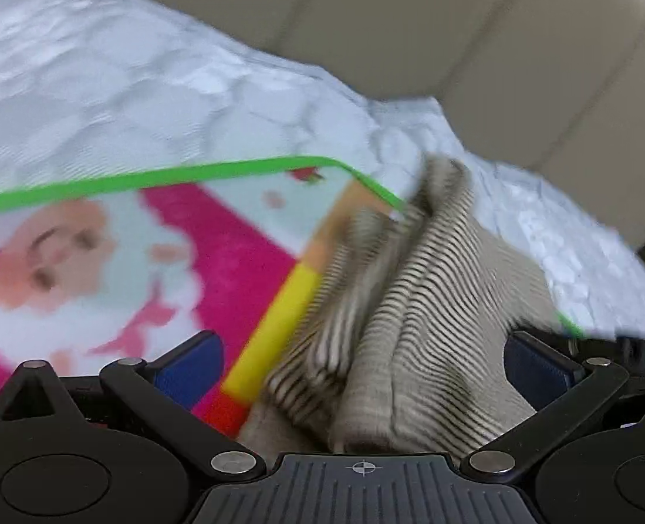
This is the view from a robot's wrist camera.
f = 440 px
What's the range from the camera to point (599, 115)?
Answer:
About 46.8 cm.
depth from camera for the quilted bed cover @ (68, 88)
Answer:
Roughly 25.2 cm from the viewpoint.
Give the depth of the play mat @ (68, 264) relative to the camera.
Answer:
Looks like 18.0 cm.
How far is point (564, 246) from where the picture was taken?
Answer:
I'd say 46.6 cm.
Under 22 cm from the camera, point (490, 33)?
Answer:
Nope.
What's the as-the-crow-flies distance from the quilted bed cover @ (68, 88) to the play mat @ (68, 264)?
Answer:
It comes to 15.2 cm.
